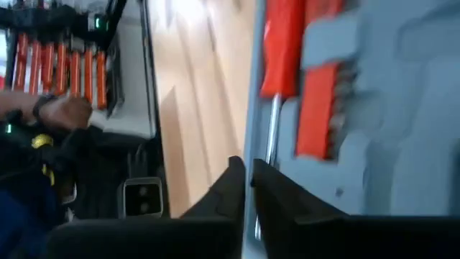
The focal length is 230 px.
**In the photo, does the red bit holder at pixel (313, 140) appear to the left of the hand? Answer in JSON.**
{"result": false}

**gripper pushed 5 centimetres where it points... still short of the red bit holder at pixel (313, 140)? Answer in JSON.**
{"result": false}

